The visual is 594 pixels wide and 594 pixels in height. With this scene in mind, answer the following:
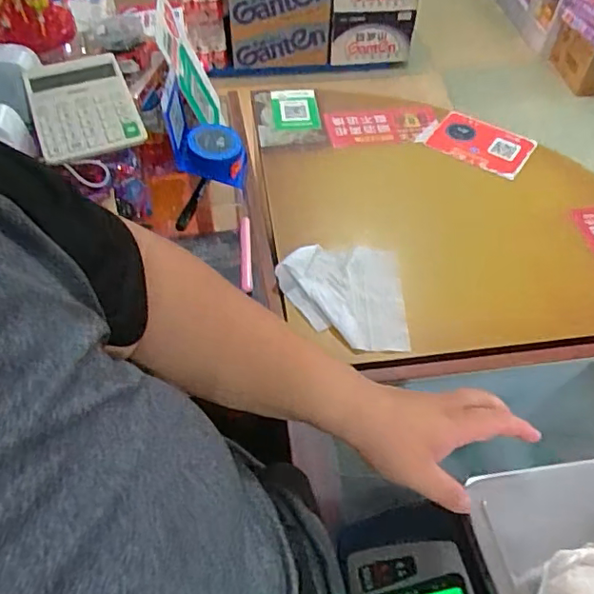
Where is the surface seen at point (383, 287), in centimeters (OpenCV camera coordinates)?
(11.5, -1.2, 74.2)

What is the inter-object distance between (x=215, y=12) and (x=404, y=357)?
202.9 centimetres

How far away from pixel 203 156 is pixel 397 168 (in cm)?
32.4

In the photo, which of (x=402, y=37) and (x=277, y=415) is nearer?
(x=277, y=415)

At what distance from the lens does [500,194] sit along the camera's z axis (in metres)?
0.877

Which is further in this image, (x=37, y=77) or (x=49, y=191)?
(x=37, y=77)

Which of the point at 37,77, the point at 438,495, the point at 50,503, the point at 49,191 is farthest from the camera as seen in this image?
the point at 37,77

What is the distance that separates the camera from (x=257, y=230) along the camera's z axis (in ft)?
2.756

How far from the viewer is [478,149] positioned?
36.42 inches

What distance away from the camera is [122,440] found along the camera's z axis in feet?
0.873

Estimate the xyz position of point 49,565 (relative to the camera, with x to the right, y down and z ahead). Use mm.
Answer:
(-95, 103, 213)

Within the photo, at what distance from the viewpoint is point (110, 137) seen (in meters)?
0.680

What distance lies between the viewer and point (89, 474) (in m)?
0.244

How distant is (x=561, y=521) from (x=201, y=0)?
90.14 inches

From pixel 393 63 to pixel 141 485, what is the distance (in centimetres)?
248.8

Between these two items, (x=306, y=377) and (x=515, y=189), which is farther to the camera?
(x=515, y=189)

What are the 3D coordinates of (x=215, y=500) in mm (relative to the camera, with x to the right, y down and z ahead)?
(-44, 110, 302)

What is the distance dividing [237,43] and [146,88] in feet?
5.496

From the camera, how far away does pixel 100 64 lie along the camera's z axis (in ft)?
2.390

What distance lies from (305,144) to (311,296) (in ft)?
1.077

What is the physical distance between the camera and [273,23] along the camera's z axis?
2238 millimetres

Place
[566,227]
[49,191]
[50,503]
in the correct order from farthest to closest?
[566,227], [49,191], [50,503]

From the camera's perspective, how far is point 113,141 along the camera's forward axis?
26.68 inches
